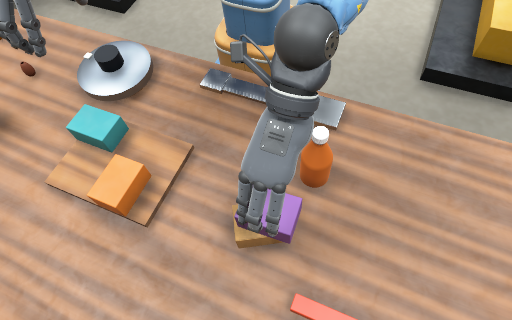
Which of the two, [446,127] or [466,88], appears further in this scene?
[466,88]

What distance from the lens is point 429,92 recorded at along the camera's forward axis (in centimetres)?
177.3

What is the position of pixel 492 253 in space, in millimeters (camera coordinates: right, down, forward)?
(424, 167, 622)

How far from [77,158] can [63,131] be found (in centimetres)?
10.9

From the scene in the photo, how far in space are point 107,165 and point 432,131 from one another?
0.689 meters

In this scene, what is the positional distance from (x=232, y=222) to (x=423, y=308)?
367 mm

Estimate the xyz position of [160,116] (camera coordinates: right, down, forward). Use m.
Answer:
(-0.229, -0.104, 0.832)

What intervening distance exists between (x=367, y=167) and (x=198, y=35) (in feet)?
5.554

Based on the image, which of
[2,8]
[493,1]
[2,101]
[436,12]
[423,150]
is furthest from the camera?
[436,12]

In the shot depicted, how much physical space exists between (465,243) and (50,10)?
2.722 meters

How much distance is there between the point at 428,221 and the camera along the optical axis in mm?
659

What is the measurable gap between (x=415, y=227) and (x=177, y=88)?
0.624 meters

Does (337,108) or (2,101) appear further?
(2,101)

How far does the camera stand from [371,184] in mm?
705

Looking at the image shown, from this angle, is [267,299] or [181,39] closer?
[267,299]

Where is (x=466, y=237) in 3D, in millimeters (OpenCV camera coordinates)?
(387, 143, 639)

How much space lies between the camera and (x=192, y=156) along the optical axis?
2.524 ft

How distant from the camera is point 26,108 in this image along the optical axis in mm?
876

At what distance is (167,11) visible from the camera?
224.8 centimetres

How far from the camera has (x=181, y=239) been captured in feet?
2.221

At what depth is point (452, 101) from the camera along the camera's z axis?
5.693 ft

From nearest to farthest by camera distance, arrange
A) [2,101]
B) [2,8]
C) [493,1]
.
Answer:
[2,8]
[2,101]
[493,1]

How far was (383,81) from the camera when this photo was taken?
183.1 cm
